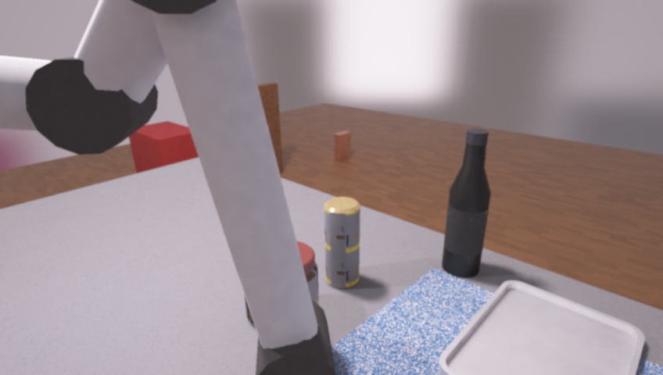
Estimate the distance between the camera and the can located at (342, 241).
Roughly 57.7 cm
closer one? the surface at (283, 235) / the bottle located at (467, 210)
The surface at (283, 235)
How far off is the can located at (342, 241) from the bottle located at (467, 210)?
Roughly 19.2 cm
From the viewpoint of this shot, is the surface at (266, 251) under 20 cm away?
No
What's farther from the viewpoint: the surface at (44, 127) or the surface at (496, 242)?
The surface at (496, 242)
Tell me the distance from the viewpoint to the surface at (251, 94).
Roughly 25.1 cm
Distance of the surface at (617, 270) from the lens?
Roughly 204.1 cm
